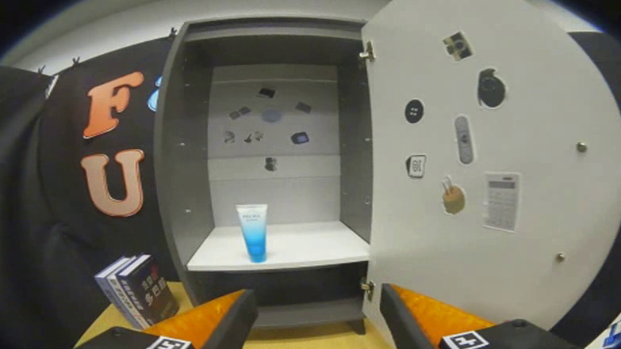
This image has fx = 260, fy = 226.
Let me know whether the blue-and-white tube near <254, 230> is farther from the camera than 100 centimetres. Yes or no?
No

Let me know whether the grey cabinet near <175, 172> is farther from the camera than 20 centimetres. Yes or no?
Yes

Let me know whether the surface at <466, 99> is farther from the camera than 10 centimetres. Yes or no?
Yes

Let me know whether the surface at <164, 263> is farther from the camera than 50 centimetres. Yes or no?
Yes

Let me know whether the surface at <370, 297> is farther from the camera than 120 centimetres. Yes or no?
No

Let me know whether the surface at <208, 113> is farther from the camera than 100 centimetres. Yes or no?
No

